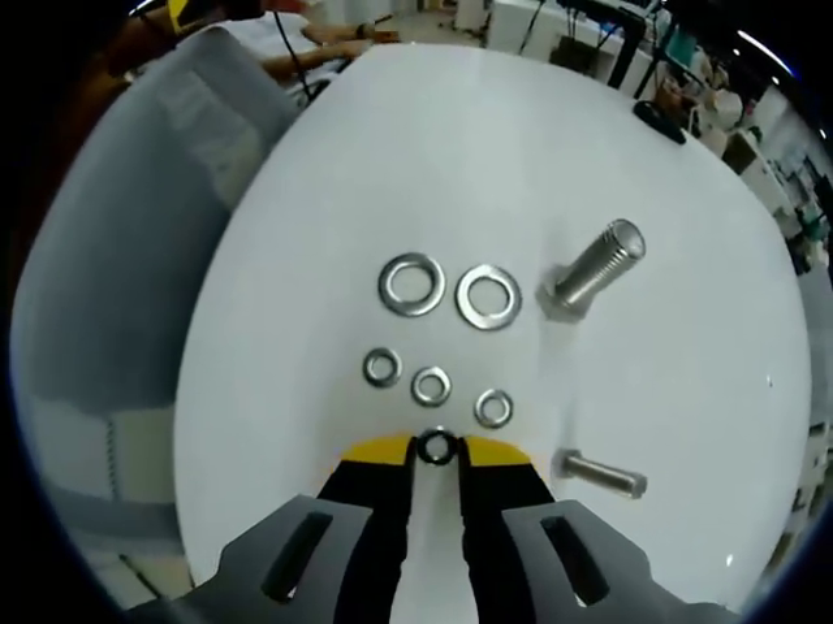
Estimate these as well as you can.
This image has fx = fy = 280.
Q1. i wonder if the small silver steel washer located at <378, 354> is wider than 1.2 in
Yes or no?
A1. no

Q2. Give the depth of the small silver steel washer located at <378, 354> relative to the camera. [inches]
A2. Looks like 5 in.

